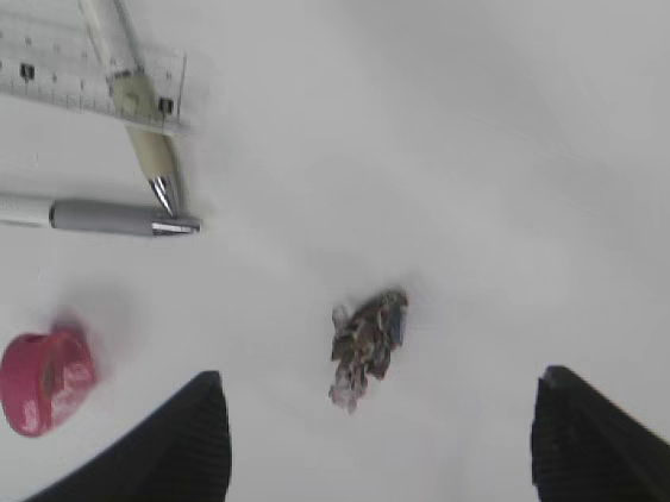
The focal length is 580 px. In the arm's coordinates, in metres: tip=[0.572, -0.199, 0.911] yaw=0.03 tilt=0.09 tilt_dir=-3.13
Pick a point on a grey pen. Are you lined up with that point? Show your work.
Grey pen: pixel (25, 211)
Spot straight below the gripper: (398, 201)
Error right in the picture ≈ -0.146 m
Error up in the picture ≈ -0.005 m
Picture right, in the arm's axes = (cos(yaw), sin(yaw)) = (cos(0.03), sin(0.03)) = (1.000, 0.030)
Picture up, in the arm's axes = (-sin(yaw), cos(yaw)) = (-0.030, 1.000)
Move = error right × picture right + error up × picture up = -0.146 × (1.000, 0.030) + (-0.005) × (-0.030, 1.000) = (-0.146, -0.009) m
New position = tip + move = (0.572, -0.199) + (-0.146, -0.009) = (0.426, -0.208) m
Length of the move = √((-0.146)² + (-0.009)²) = 0.146 m
Lined up (within 0.02 m)? 0.146 ≥ 0.02, so no
